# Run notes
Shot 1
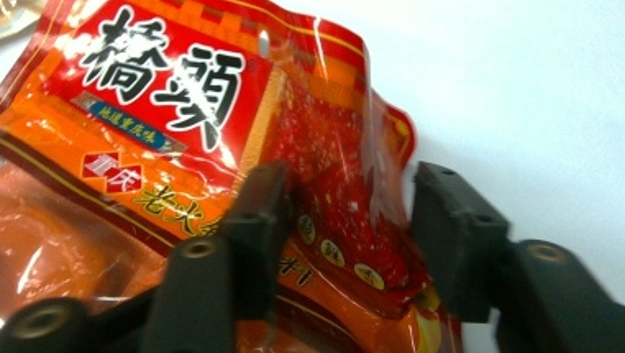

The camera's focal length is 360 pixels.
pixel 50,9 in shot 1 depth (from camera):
13 centimeters.
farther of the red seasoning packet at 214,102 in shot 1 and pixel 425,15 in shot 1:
Pixel 425,15 in shot 1.
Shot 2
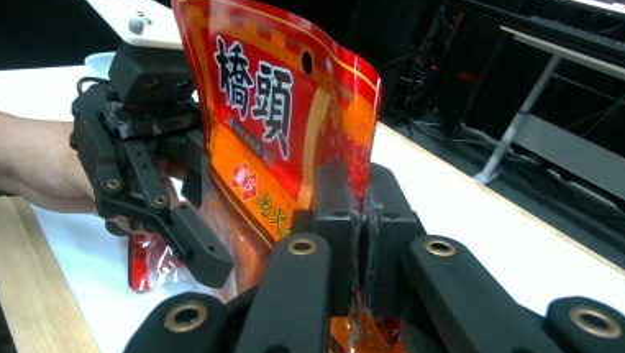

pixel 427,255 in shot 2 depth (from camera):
7 centimeters.
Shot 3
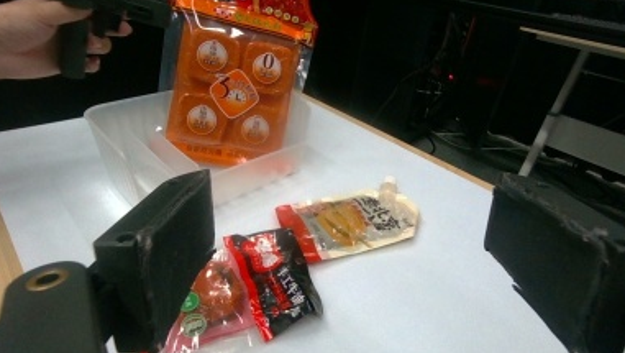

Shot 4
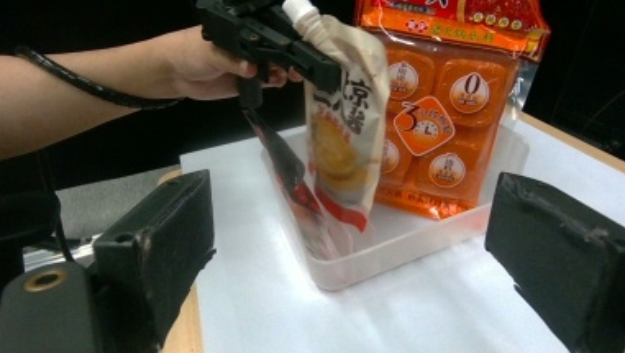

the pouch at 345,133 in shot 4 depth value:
25 centimeters.
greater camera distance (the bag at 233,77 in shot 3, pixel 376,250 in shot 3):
The bag at 233,77 in shot 3.
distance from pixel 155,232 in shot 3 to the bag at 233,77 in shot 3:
41 centimeters.
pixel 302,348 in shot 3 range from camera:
28 centimeters.
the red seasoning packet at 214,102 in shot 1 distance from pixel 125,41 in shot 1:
5 centimeters.
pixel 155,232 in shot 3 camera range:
7 centimeters.
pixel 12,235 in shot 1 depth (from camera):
11 centimeters.
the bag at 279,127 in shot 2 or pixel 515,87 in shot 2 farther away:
Pixel 515,87 in shot 2.
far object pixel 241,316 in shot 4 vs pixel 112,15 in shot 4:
Pixel 112,15 in shot 4.
